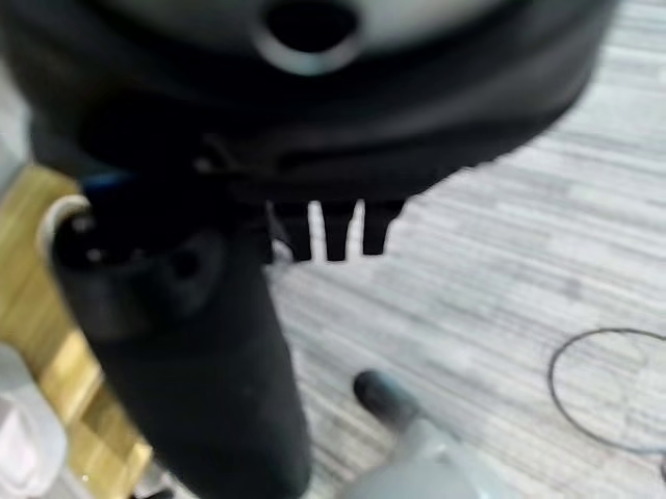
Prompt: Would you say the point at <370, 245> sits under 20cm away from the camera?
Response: Yes.

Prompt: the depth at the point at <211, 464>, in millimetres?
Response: Roughly 93mm from the viewpoint.

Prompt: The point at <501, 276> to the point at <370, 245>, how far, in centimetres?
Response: Roughly 51.6cm.

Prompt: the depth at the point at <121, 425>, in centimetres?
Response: I'd estimate 52.1cm.

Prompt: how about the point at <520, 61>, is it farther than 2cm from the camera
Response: Yes.

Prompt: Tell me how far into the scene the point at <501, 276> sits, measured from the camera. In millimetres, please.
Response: Around 566mm.

